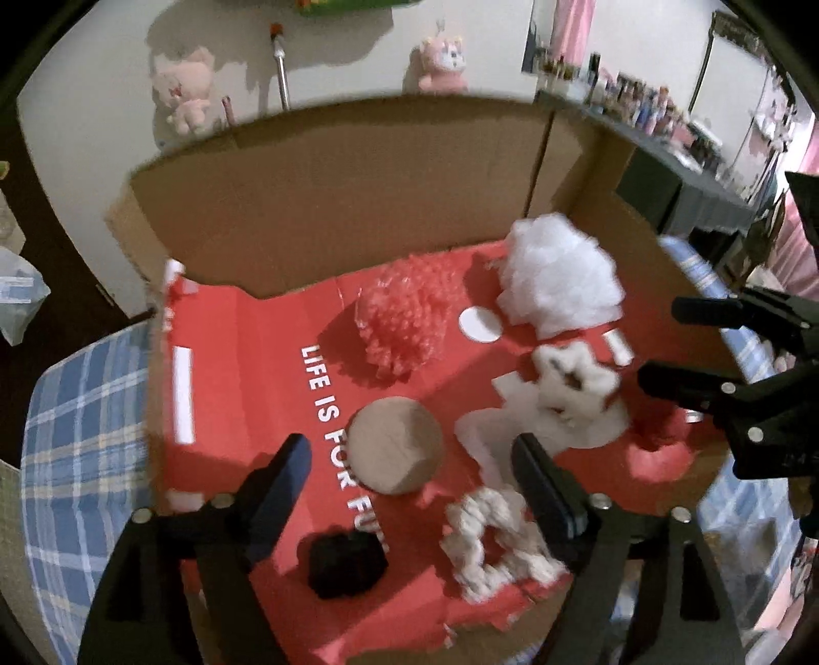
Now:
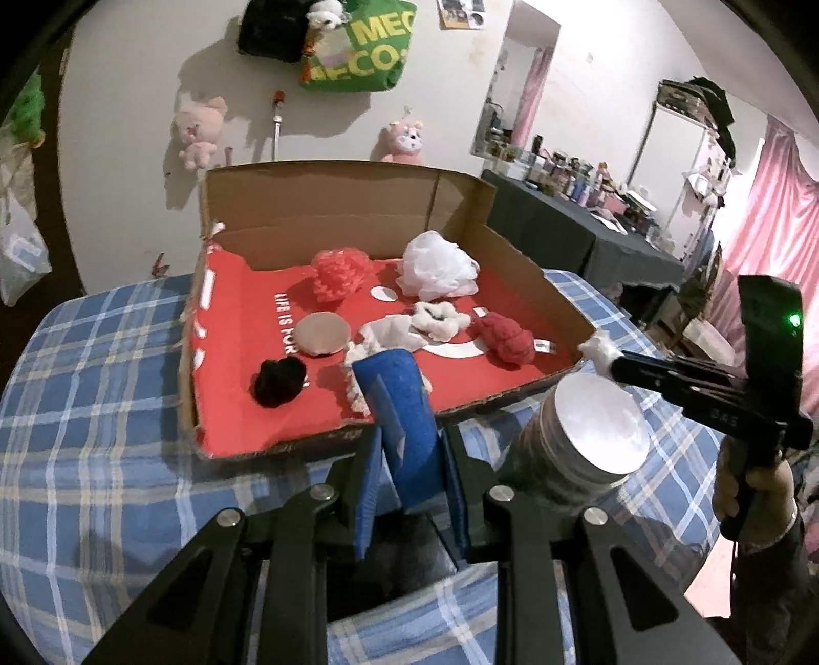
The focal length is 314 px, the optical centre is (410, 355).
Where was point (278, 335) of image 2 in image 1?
[320, 444]
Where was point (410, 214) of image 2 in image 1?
[506, 176]
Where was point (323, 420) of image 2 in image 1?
[418, 604]
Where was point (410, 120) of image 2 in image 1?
[446, 36]
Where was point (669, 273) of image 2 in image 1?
[740, 219]
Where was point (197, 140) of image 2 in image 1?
[184, 100]
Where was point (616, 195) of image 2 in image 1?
[683, 125]
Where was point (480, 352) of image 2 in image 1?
[623, 428]
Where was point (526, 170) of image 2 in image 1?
[587, 90]
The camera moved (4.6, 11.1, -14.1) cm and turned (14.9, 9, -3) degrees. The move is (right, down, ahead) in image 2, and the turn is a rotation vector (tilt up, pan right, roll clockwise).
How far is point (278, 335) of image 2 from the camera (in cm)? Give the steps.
Same point in image 1: (320, 444)
Lens distortion: too large to triangulate
Estimated depth ≈ 28.3 cm
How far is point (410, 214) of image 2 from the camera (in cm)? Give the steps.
Same point in image 1: (506, 176)
Lens distortion: too large to triangulate
Estimated depth ≈ 38.8 cm
